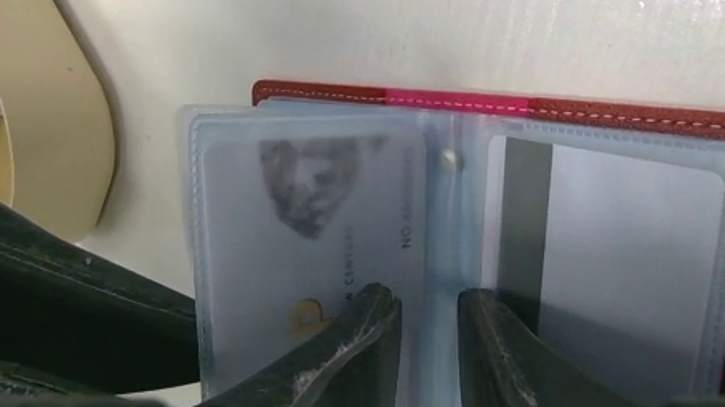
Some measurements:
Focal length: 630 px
Input: If the image is split into two equal columns numbered 0 and 1 from the right, which holds the tan oval dish located at (x=36, y=98), column 1 or column 0?
Output: column 1
Input: Pushed sideways the short way to the frame's border, which border does the tan oval dish located at (x=36, y=98) hit, left or right?
Output: left
